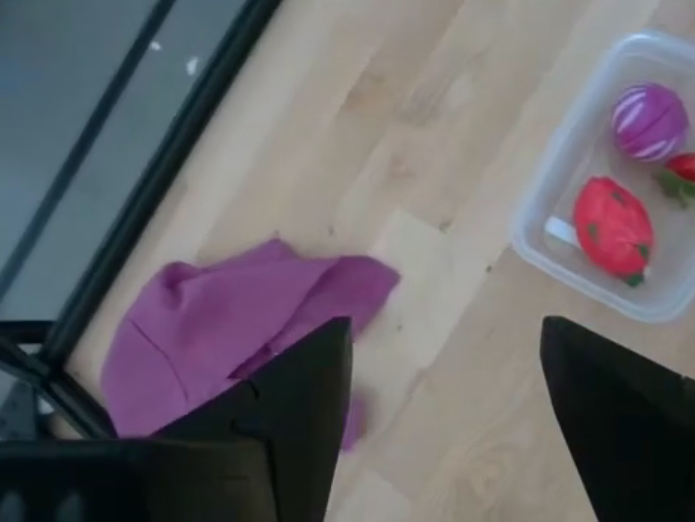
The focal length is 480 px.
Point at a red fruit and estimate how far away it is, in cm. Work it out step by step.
Position in the image: (613, 228)
Opposite edges: (575, 202), (651, 255)
Span in the image = √((651 - 575)² + (255 - 202)²) = 93 px
Real span ≈ 5.9 cm
Distance from the camera = focal length × real span / span in the image = 480 × 5.9 / 93 = 30.5 cm
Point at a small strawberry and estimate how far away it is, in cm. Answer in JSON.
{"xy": [686, 172], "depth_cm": 32.3}
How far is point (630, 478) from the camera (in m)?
0.073
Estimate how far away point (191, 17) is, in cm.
154.1
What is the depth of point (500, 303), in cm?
37.2
